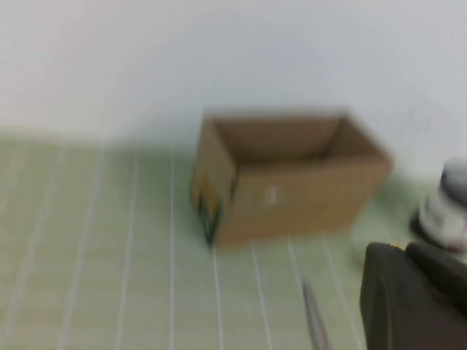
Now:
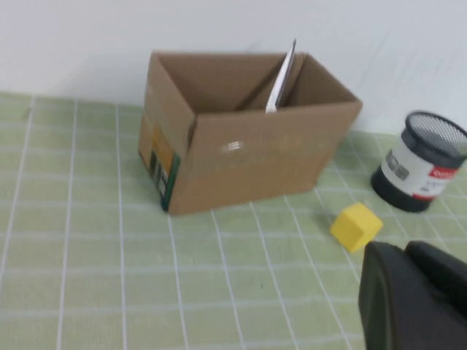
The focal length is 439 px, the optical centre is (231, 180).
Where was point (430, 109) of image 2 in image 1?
out of view
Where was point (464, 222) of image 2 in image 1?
out of view
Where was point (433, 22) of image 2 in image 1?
out of view
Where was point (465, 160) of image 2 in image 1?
out of view
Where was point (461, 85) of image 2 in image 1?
out of view
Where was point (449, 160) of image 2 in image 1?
out of view
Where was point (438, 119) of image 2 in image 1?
out of view
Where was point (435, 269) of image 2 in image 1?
on the gripper
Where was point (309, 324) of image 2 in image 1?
out of view
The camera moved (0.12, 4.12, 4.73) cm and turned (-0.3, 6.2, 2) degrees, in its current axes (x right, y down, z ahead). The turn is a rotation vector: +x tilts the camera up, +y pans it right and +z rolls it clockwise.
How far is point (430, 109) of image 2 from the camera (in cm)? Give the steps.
Match in image 1: out of view, so can't triangulate
Depth by eye ≈ 66.3 cm
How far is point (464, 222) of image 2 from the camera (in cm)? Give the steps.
Match in image 1: out of view, so can't triangulate
Depth by eye ≈ 53.6 cm
